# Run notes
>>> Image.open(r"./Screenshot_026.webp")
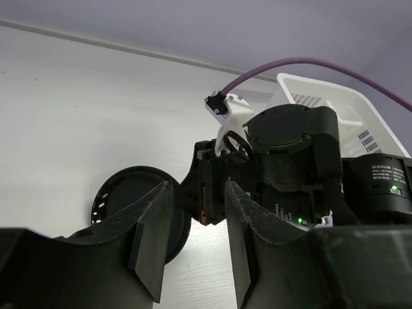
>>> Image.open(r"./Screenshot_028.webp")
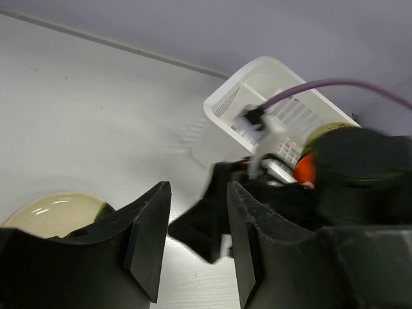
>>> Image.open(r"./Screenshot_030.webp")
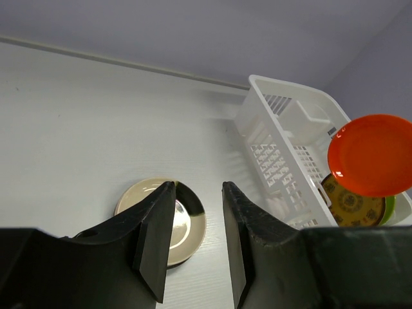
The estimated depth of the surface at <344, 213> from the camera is 568 mm.
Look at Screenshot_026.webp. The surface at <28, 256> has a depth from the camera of 36 mm.
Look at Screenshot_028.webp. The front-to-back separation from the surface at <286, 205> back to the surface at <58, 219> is 144 mm.
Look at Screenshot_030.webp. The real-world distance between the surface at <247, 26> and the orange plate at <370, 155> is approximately 472 mm.
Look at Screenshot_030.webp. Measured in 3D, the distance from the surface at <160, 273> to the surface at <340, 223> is 579 mm.
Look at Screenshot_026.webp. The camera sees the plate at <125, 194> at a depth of 414 mm.
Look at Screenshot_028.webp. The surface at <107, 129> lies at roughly 460 mm from the camera.
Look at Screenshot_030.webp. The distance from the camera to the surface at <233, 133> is 673 mm.
